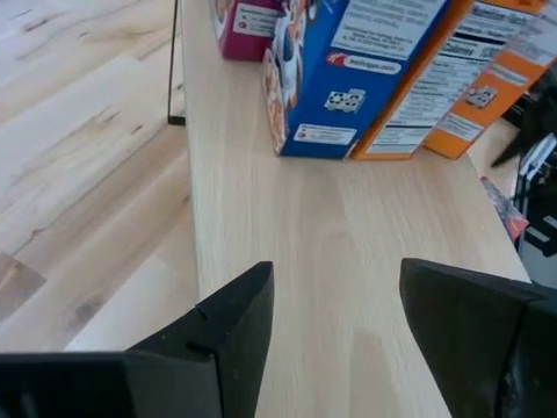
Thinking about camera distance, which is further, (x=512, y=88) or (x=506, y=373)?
(x=512, y=88)

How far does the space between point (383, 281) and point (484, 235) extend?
0.087 meters

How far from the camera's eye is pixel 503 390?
0.058 meters

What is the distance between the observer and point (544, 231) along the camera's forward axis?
0.739m

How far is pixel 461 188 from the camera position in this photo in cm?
24.3

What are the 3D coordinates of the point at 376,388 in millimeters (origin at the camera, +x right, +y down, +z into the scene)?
(44, 80, 163)

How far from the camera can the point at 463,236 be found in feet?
0.730

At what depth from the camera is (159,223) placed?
13.30 inches

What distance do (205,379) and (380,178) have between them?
189 millimetres

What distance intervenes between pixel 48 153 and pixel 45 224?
2.80 inches

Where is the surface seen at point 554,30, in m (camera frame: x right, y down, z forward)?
(0.133, -0.086, 0.173)

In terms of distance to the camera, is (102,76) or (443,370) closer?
(443,370)

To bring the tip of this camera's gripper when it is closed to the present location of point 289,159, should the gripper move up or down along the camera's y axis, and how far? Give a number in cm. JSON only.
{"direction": "up", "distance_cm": 4.8}

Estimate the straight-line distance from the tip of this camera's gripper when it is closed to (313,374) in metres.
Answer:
0.071

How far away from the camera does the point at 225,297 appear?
0.081 m

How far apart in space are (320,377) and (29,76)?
39.3cm

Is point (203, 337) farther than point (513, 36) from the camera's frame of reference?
No

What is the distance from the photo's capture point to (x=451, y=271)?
8.5cm

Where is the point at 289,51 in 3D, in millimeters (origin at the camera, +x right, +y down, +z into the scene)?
(6, -79, 189)

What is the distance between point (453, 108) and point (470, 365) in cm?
18.8

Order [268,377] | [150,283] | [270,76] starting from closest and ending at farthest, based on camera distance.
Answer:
[268,377], [270,76], [150,283]

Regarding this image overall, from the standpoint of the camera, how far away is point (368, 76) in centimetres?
16.7

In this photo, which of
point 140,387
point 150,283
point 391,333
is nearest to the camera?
point 140,387

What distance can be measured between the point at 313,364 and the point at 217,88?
16.3 cm

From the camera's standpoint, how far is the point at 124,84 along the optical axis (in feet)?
1.340

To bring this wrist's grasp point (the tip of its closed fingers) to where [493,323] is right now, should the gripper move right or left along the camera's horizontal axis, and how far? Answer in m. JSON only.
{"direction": "right", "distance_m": 0.020}

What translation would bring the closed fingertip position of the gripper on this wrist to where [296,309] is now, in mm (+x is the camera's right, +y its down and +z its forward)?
(-8, 26, 63)
